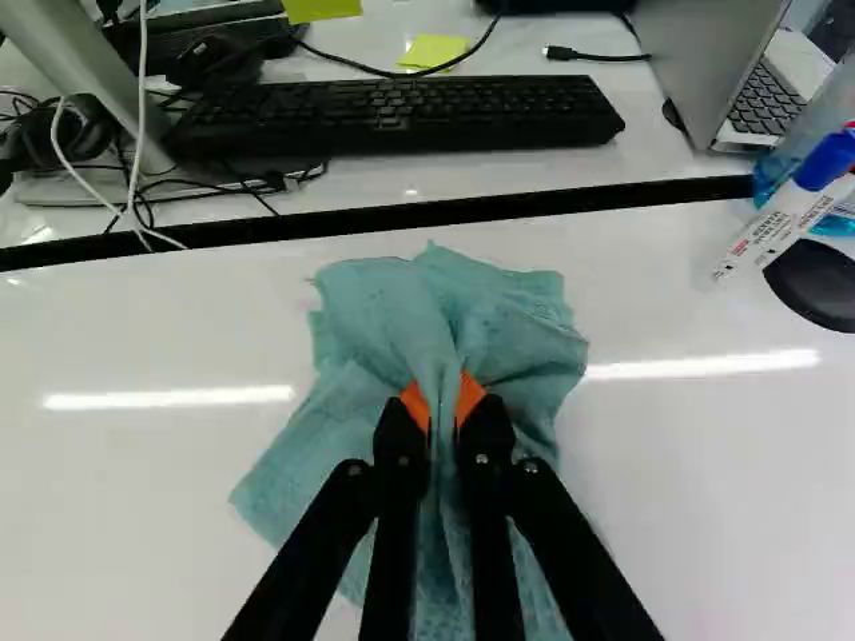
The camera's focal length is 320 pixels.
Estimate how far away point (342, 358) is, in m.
0.195
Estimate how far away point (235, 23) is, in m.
0.506
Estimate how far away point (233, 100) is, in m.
0.331
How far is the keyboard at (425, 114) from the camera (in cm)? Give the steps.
Physical size ≈ 43.9 cm
Opposite edges: (161, 139), (607, 98)
Apparent size = √((607 − 161)² + (139 − 98)²) = 448 px
Depth = focal length × physical size ÷ apparent size = 320 × 43.9 ÷ 448 = 31.4 cm
